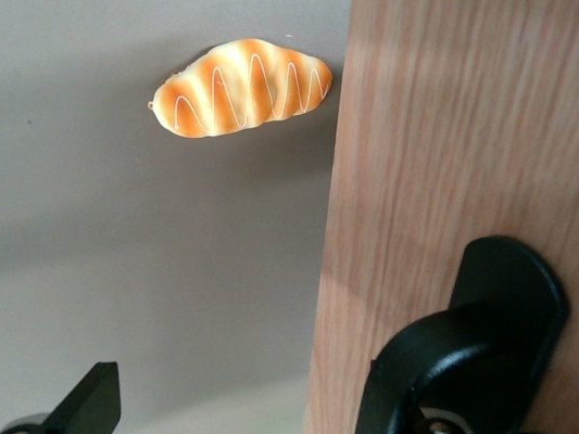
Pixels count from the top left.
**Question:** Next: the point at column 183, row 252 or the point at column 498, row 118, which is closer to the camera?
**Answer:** The point at column 498, row 118 is closer.

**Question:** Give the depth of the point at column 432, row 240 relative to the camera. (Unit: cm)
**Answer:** It's 14.0 centimeters away.

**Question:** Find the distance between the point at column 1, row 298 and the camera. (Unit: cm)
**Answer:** Depth: 32.4 centimeters.

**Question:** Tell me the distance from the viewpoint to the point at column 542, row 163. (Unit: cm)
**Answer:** Looks like 10.5 centimeters.

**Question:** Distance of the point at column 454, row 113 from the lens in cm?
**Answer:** The camera is 12.7 centimeters from the point at column 454, row 113.

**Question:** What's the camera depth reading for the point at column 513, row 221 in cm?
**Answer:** I'd say 11.3 centimeters.

